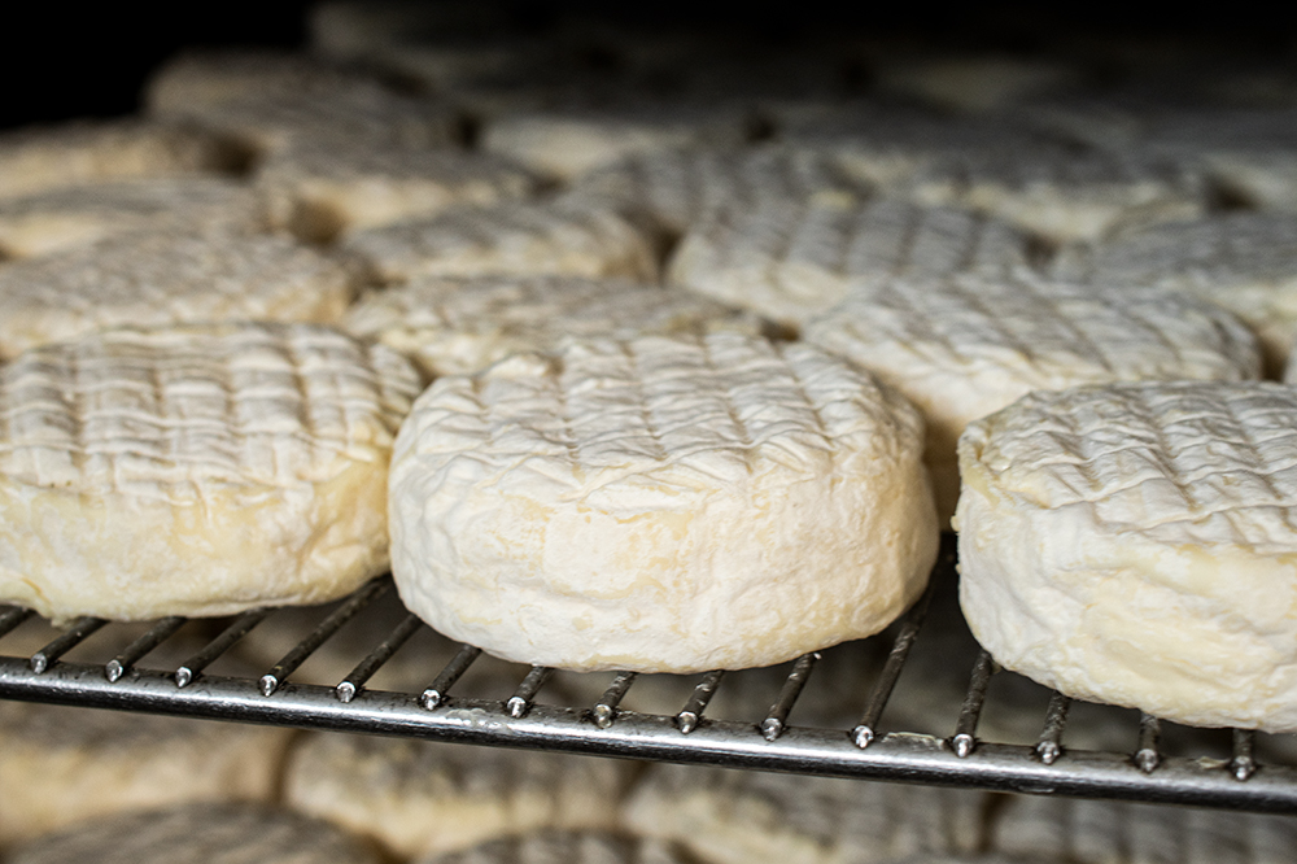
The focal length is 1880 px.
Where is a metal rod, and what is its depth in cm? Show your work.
Location: (891, 671)
Edges: (857, 746), (931, 583)
Size in the image = sqrt((931 - 857)**2 + (746 - 583)**2) = 179 px
True size ~ 3.4 cm
Distance = focal length * true size / size in the image = 1880 * 3.4 / 179 = 35.7 cm
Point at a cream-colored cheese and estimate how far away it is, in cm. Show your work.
Location: (659, 504)
Edges: (391, 511), (931, 504)
Size in the image = sqrt((931 - 391)**2 + (511 - 504)**2) = 540 px
True size ~ 10.9 cm
Distance = focal length * true size / size in the image = 1880 * 10.9 / 540 = 37.9 cm
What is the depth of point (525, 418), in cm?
40.2
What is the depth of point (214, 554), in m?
0.393
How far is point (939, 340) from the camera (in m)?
0.445
